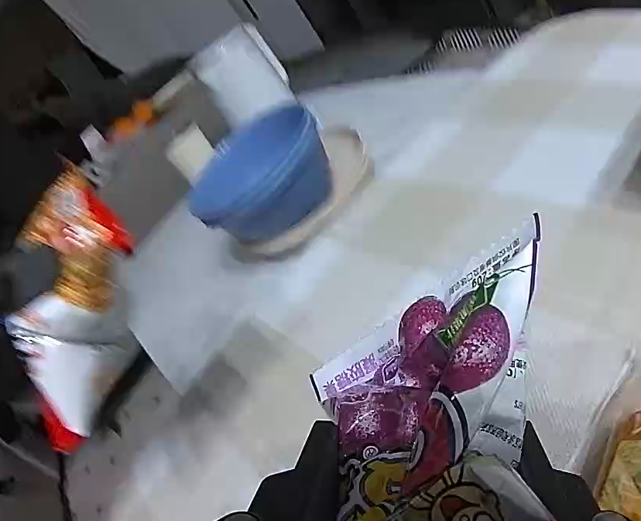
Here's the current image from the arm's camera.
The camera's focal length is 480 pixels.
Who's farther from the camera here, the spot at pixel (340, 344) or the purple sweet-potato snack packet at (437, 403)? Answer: the spot at pixel (340, 344)
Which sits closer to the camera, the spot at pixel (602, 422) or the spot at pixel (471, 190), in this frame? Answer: the spot at pixel (602, 422)
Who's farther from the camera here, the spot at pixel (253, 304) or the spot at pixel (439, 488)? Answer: the spot at pixel (253, 304)
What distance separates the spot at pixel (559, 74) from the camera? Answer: 0.379m
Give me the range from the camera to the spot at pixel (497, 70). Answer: 0.452m
